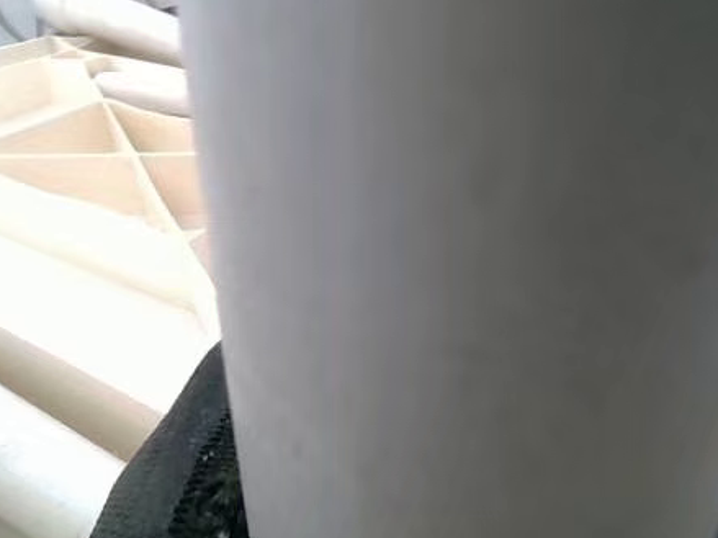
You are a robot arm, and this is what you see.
(1) How far does point (480, 195) lie from the point of view of this shot (m)? No need to be exact. Return JSON.
Solution: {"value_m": 0.04}
(2) Let me know the depth of point (465, 255). Give it in m. No need to be exact. Return JSON.
Solution: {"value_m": 0.05}
(3) Give the depth of the leg at (496, 280) relative to the camera. Give it in m. No need to be exact. Return JSON.
Solution: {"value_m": 0.05}
(4) What depth does the camera see point (632, 144) at (m)? No need to be exact. Return JSON.
Solution: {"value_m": 0.04}
(5) What's the depth to point (475, 316) (m)? No need to be exact. Return JSON.
Solution: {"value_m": 0.05}
(6) Distance of point (383, 347) from the lens (m)? No need to be exact. Return JSON.
Solution: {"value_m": 0.05}
(7) In this picture, how far from the camera is point (591, 340) (m)? No need to be exact. Return JSON.
Solution: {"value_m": 0.05}
